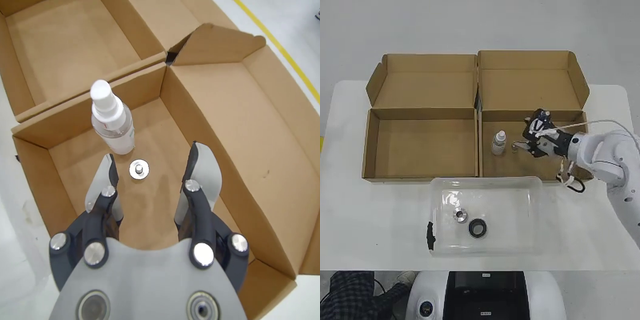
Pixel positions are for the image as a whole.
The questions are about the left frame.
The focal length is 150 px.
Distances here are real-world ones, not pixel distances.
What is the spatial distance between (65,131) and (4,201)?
0.462ft

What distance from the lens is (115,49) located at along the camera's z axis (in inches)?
9.93

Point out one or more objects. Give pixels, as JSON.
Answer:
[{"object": "clear spray bottle", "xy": [113, 121]}]

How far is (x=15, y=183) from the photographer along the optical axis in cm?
20.2

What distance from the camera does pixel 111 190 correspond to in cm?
8.9

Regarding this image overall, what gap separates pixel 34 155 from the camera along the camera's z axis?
0.576 ft

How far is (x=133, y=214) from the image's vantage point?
214mm

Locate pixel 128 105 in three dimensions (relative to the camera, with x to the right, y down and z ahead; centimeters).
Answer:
(-5.1, -8.7, 22.4)

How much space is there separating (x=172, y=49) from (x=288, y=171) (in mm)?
253

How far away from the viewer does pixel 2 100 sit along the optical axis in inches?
8.49

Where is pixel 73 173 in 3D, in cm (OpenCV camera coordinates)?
(-13.2, 2.0, 21.3)

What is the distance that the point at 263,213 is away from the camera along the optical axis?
0.17 meters

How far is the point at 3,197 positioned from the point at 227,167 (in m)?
0.33

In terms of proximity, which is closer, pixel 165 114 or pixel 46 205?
pixel 46 205

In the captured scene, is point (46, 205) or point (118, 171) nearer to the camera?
point (46, 205)

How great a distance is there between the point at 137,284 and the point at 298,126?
14.44 inches

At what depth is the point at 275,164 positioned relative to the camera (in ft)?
0.69

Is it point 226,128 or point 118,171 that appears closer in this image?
point 226,128
